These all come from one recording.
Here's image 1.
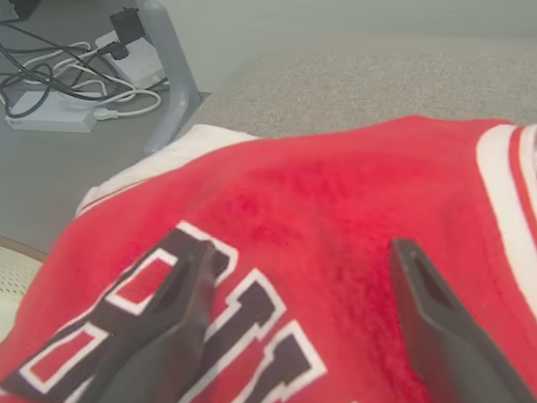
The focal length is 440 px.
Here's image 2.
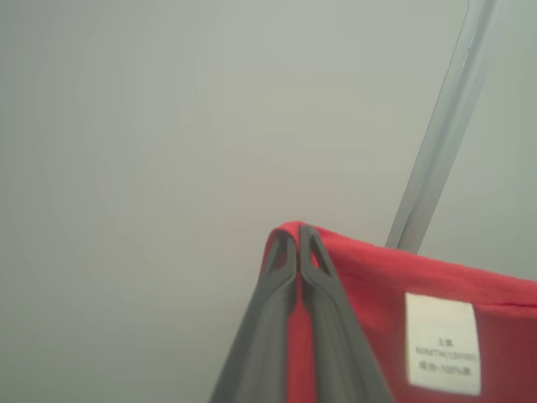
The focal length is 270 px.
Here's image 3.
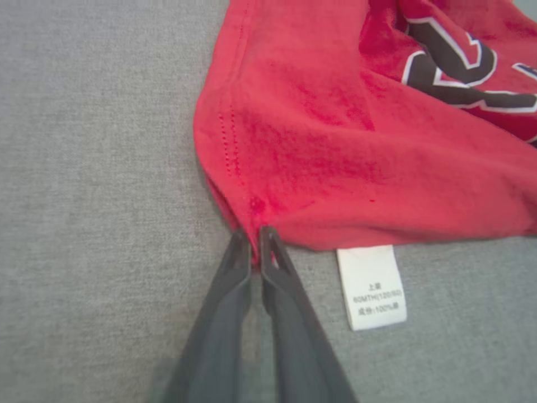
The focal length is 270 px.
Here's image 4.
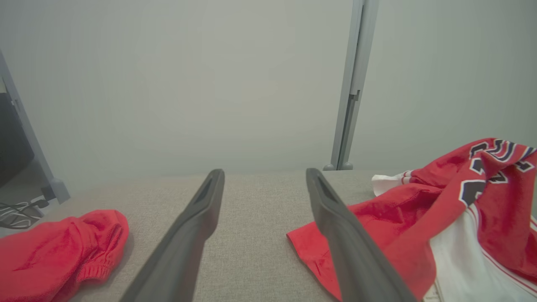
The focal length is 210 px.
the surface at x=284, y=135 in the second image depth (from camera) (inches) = 14.5
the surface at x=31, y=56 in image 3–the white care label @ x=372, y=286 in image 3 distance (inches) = 7.4
